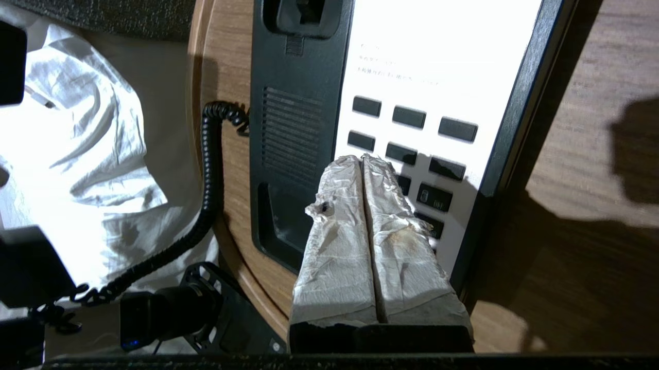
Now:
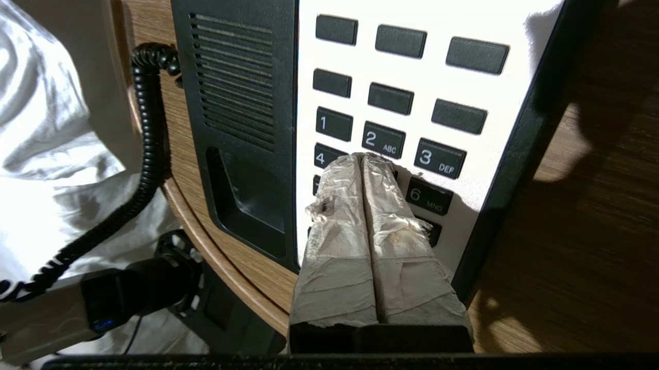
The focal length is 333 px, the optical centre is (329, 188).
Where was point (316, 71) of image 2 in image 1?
[350, 132]
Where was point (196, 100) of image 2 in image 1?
[258, 146]
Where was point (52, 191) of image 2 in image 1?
[102, 217]
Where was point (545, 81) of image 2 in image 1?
[501, 149]
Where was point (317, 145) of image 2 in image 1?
hidden
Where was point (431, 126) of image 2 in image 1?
[428, 174]
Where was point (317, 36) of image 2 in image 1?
[353, 109]
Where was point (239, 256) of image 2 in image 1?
[268, 280]
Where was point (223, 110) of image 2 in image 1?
[278, 155]
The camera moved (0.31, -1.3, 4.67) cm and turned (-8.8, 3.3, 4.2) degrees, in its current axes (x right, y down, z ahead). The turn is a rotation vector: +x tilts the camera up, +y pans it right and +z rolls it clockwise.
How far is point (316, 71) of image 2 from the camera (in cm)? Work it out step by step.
In image 1: (350, 132)
Lens distortion: small
Corrected for the turn = (350, 132) rotated by (8.8, -3.3, -4.2) degrees = (325, 77)
Shift in x = 325 - 316 = 9 px, too small to triangulate
Depth by eye ≈ 12.1 cm
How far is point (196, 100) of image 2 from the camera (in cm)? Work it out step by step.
In image 1: (258, 146)
Lens distortion: small
Corrected for the turn = (258, 146) rotated by (8.8, -3.3, -4.2) degrees = (230, 98)
Shift in x = 230 - 196 = 34 px
Pixels from centre = 230 - 329 = -99 px
Depth = (focal length × move right - pixels from centre × move ahead) / shift = (333 × 0.31 - (-99) × 4.67) / 34 = (103.23 - (-462.33)) / 34 = 565.56 / 34 = 16.6 cm
